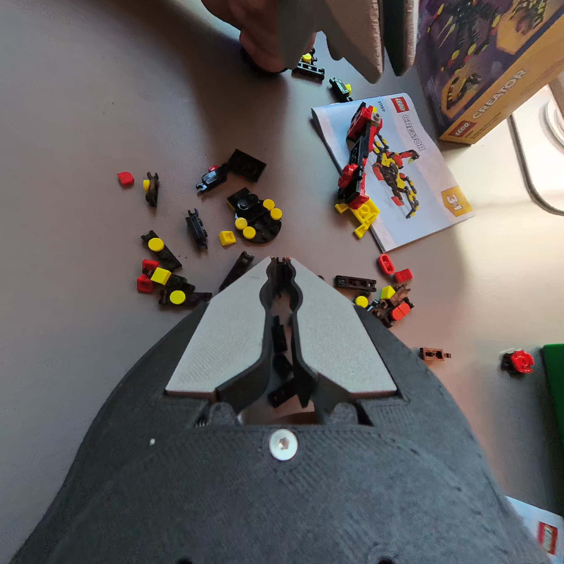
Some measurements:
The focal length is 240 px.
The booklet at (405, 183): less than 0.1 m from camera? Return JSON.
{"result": false}
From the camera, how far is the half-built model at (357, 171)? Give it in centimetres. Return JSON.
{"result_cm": 16.1}
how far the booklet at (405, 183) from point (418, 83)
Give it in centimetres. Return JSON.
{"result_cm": 12.8}
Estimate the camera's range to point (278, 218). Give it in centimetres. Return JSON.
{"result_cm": 16.2}
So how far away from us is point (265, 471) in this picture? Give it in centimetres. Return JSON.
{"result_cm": 4.6}
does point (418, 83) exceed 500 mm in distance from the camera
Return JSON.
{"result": false}
